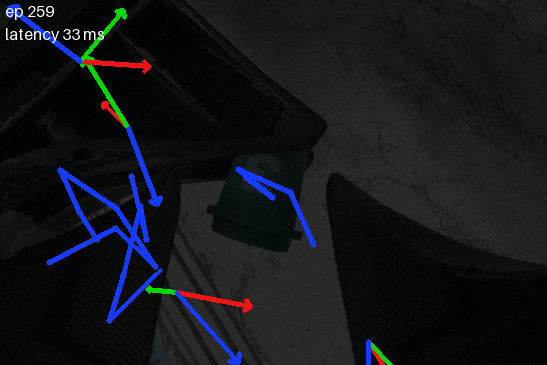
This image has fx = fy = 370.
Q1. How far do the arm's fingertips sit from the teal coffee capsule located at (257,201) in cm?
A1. About 2.3cm

